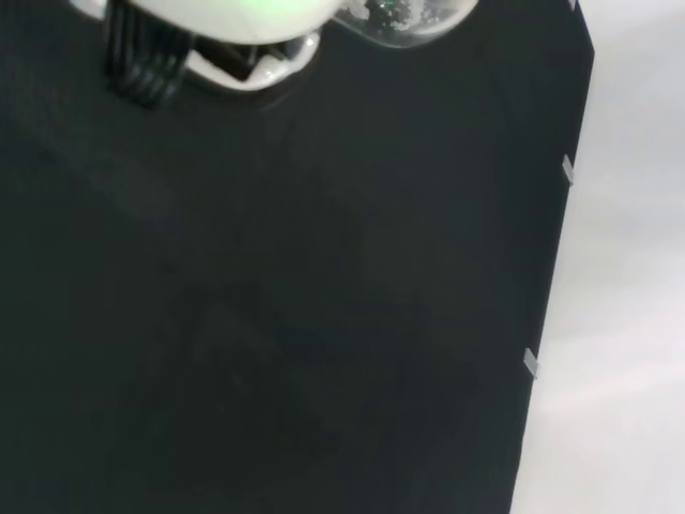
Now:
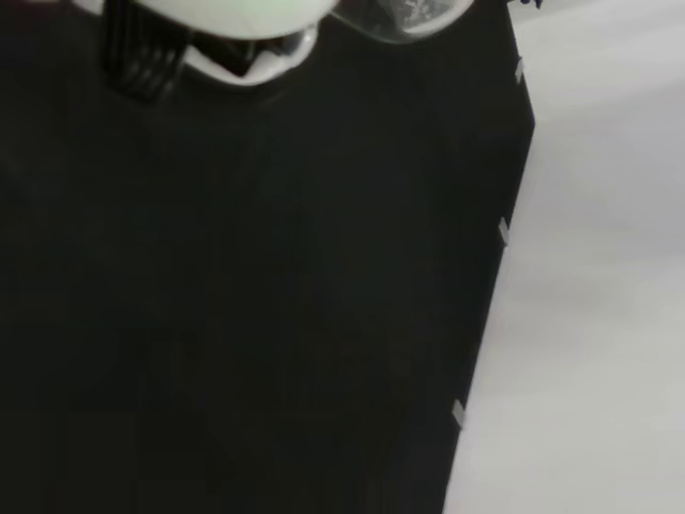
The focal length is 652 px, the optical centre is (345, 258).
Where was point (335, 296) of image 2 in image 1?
[390, 245]
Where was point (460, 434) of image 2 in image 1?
[533, 383]
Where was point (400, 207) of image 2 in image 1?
[453, 149]
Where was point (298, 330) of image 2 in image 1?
[353, 282]
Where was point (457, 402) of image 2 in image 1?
[528, 350]
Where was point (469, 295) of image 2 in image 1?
[534, 238]
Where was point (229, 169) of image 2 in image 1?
[267, 118]
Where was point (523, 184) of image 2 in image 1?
[586, 118]
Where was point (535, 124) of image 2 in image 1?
[594, 53]
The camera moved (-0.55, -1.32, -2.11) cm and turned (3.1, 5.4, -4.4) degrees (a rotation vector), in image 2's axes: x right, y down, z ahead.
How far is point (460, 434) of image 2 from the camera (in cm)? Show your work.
In image 1: (533, 383)
Lens distortion: small
With the camera's turn undone = (533, 383) rotated by (-3.1, -5.4, 4.4) degrees = (459, 429)
Parallax in y = 429 - 434 = -5 px, too small to triangulate
Depth ≈ 82.6 cm
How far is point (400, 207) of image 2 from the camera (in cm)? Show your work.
In image 1: (453, 149)
Lens distortion: small
With the camera's turn undone = (453, 149) rotated by (-3.1, -5.4, 4.4) degrees = (397, 192)
Parallax in y = 192 - 207 = -15 px
Pixels from centre = 192 - 258 = -66 px
Depth = (focal length × move down - pixels from centre × move ahead) / parallax = (652 × (-1.32) - (-66) × (-2.11)) / (-15) = (-860.64 - 139.26) / (-15) = -999.9 / (-15) = 66.7 cm
